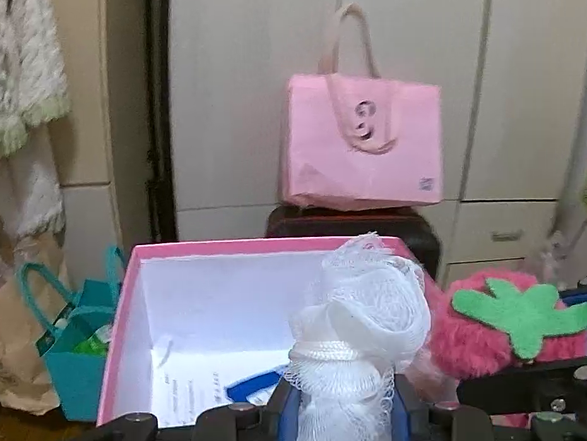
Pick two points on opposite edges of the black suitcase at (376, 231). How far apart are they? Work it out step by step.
Physical size ≈ 35.7 cm
Opposite edges: (277, 207), (441, 247)
Apparent size = √((441 − 277)² + (247 − 207)²) = 169 px
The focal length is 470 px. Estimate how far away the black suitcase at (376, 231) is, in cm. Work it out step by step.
Distance from the camera = focal length × physical size / apparent size = 470 × 35.7 / 169 = 99.3 cm
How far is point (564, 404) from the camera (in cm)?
13.4
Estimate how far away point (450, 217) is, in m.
1.19
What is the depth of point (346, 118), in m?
0.90
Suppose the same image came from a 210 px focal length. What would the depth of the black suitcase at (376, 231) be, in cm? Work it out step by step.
Distance from the camera = focal length × physical size / apparent size = 210 × 35.7 / 169 = 44.4 cm
